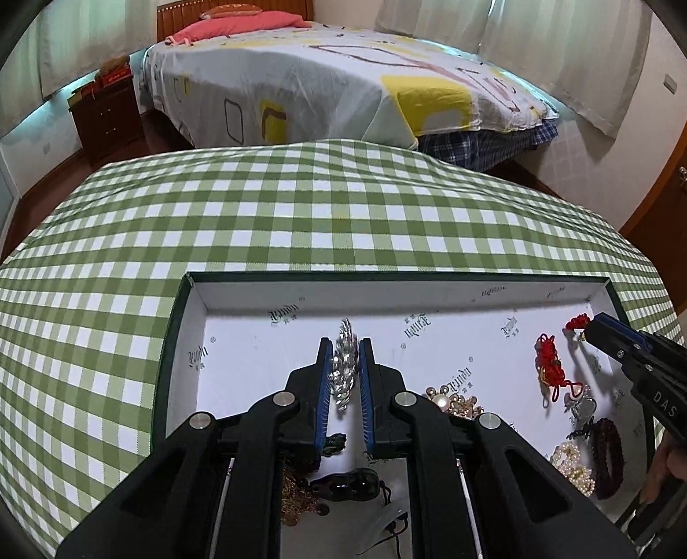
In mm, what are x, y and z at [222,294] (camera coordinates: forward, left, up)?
(133, 64, -8)

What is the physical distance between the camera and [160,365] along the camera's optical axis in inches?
3.70

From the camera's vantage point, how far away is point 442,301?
0.506 feet

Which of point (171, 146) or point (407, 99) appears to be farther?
point (171, 146)

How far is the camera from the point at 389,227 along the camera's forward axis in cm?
20.0

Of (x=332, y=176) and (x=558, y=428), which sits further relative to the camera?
(x=332, y=176)

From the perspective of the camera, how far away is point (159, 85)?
2.869ft

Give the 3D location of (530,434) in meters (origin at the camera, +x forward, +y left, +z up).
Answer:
(0.117, -0.116, -0.096)

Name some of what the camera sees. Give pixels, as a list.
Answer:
- wooden door (672, 207)

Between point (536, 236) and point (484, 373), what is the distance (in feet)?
0.527

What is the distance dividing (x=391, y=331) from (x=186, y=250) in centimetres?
14.9

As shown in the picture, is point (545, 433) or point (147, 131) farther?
point (147, 131)

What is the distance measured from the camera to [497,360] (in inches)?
5.74

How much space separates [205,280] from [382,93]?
281 mm

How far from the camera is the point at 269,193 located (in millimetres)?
207

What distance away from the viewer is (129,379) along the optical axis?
0.114 m

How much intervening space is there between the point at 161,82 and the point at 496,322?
1.541 m

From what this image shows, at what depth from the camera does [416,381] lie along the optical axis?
0.444 ft
